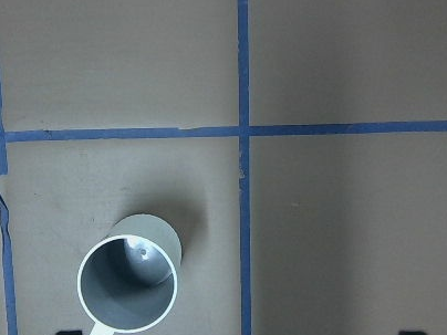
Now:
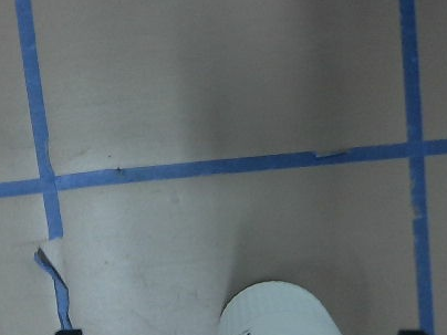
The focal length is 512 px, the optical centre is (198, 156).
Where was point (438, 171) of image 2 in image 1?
[257, 147]
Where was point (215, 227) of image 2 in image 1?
[109, 174]
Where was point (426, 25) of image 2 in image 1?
[254, 50]
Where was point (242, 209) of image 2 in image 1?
[128, 163]
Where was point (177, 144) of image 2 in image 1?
[87, 116]
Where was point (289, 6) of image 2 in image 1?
[165, 31]
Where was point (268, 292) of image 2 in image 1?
[137, 218]
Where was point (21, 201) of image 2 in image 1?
out of view
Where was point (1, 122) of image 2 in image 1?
out of view
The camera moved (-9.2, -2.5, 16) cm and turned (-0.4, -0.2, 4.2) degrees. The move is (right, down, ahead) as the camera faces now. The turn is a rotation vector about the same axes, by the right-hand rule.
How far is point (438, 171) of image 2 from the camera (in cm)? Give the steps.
Same point in image 1: (257, 147)
Lens distortion: small
With the camera's turn undone = (257, 147) rotated by (0.4, 0.2, -4.2) degrees = (258, 139)
Disparity in x = 258 - 438 = -180 px
Pixels from centre = 258 - 198 = 60 px
Depth = (focal length · move right - pixels from centre · move ahead) / disparity = (512 · (-9.2) - 60 · 16) / (-180) = (-4710.4 - 960) / (-180) = -5670.4 / (-180) = 31.5 cm
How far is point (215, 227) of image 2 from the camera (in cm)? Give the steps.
Same point in image 1: (109, 174)
Lens distortion: small
With the camera's turn undone = (109, 174) rotated by (0.4, 0.2, -4.2) degrees = (112, 177)
Disparity in x = 112 - 215 = -103 px
Pixels from centre = 112 - 198 = -86 px
Depth = (focal length · move right - pixels from centre · move ahead) / disparity = (512 · (-9.2) - (-86) · 16) / (-103) = (-4710.4 - (-1376)) / (-103) = -3334.4 / (-103) = 32.4 cm
